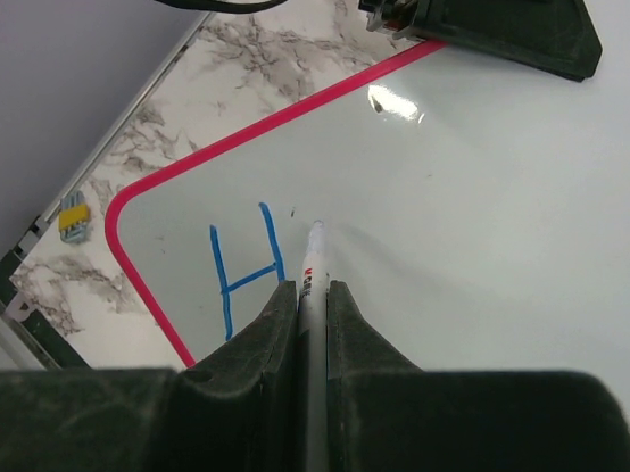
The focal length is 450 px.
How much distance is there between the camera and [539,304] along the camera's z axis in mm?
221

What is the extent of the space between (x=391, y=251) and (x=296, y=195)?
0.053m

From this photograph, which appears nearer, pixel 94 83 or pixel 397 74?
pixel 397 74

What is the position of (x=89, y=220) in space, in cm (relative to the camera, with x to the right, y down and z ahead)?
(-23.3, -1.7, 47.1)

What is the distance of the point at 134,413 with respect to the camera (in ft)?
0.106

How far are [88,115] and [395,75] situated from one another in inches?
17.12

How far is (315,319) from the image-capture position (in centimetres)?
11.4

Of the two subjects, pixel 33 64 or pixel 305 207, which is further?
pixel 33 64

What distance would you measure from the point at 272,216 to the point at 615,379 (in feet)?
0.667

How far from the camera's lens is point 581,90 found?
0.195 m

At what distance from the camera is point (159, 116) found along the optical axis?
1.592ft

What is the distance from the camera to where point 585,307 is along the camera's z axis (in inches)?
8.73

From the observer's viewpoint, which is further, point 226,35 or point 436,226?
point 226,35

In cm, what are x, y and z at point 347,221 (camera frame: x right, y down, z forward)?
(1.5, -0.7, 21.0)

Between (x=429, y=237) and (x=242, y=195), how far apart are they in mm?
90

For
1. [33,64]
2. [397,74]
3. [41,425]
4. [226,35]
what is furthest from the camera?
[226,35]

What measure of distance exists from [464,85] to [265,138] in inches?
3.56

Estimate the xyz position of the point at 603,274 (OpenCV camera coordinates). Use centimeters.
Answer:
(14.6, 2.0, 21.7)

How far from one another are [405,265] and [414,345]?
4.4cm

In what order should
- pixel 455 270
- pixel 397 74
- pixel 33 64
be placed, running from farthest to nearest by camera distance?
pixel 33 64, pixel 455 270, pixel 397 74

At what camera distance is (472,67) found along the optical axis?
0.621ft

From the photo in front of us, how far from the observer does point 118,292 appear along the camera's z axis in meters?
0.436

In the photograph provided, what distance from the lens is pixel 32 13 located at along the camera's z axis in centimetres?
41.9
